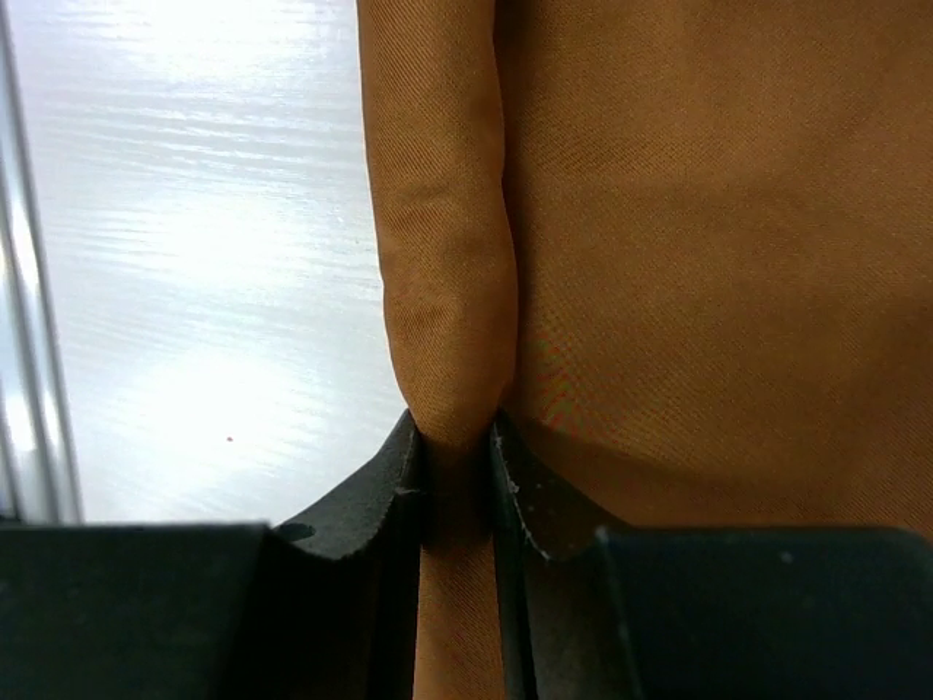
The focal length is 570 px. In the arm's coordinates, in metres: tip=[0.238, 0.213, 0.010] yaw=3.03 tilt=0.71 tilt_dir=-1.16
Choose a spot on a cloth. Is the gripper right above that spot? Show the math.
Cloth: pixel (656, 210)
Going straight down, the gripper lands at: (456, 430)
Gap right in the picture: about 0.045 m
Gap up in the picture: about 0.055 m
Picture right, in the arm's axes = (cos(yaw), sin(yaw)) = (cos(3.03), sin(3.03)) = (-0.994, 0.111)
Picture up, in the arm's axes = (-sin(yaw), cos(yaw)) = (-0.111, -0.994)
Move = gap right * picture right + gap up * picture up = 0.045 * (-0.994, 0.111) + 0.055 * (-0.111, -0.994) = (-0.051, -0.050) m
New position = tip + move = (0.238, 0.213) + (-0.051, -0.050) = (0.187, 0.163) m
Length of the move = sqrt((-0.051)^2 + (-0.050)^2) = 0.071 m
Lined up (within 0.02 m)? 0.071 >= 0.02, so no
